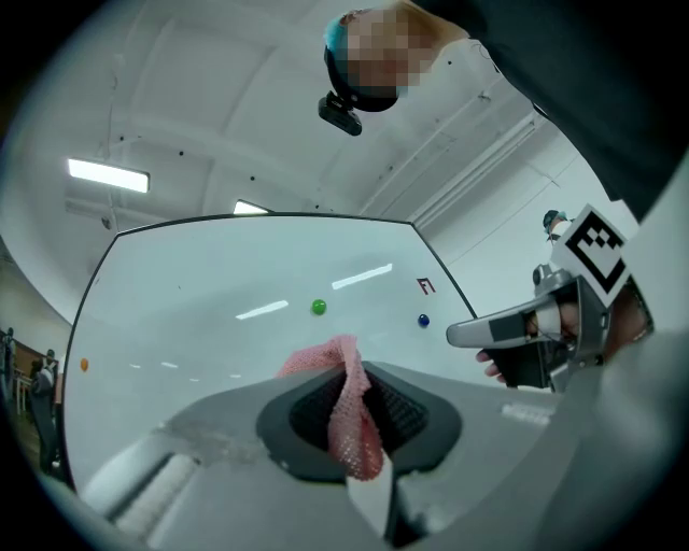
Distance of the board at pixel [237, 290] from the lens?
0.29 m.
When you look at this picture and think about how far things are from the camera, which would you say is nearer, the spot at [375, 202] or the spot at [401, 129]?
The spot at [401, 129].
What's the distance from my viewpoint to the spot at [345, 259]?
0.41 m.
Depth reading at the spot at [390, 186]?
2.16 m.
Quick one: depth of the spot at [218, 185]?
1.72 m.
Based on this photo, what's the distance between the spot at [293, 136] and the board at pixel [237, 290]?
2.23 m.
